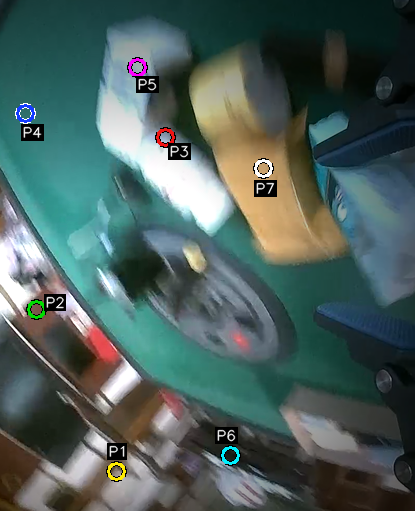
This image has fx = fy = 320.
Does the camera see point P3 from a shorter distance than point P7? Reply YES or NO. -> NO
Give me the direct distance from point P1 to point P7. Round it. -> 316 centimeters
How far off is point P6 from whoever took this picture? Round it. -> 159 centimeters
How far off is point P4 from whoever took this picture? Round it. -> 30 centimeters
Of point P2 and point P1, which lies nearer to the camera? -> point P2
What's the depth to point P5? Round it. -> 14 centimeters
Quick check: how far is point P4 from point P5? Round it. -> 25 centimeters
